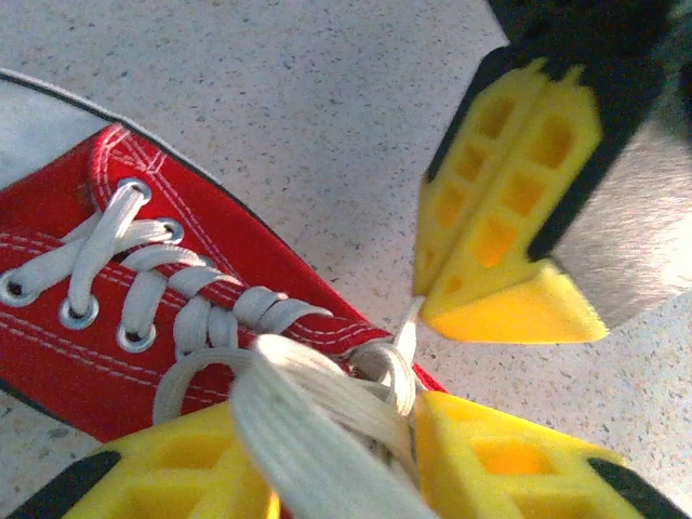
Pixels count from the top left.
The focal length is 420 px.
1. Determine whether the spot at pixel (568,416) is located at a distance greater than 0.4 m from the camera. Yes or no?
no
2. Judging by depth only, is the spot at pixel (409,429) nearer to the viewer than the spot at pixel (23,91)? Yes or no?
yes
3. Looking at this photo, what's the depth of the spot at pixel (191,152)? A rough figure will do.
roughly 0.19 m
4. Report the depth value at the spot at pixel (204,54). A rough figure will do.
roughly 0.21 m
5. Estimate depth: the spot at pixel (502,347). A rough figure will do.
roughly 0.20 m
6. Report the depth value at the spot at pixel (103,58). A rough figure will do.
roughly 0.19 m
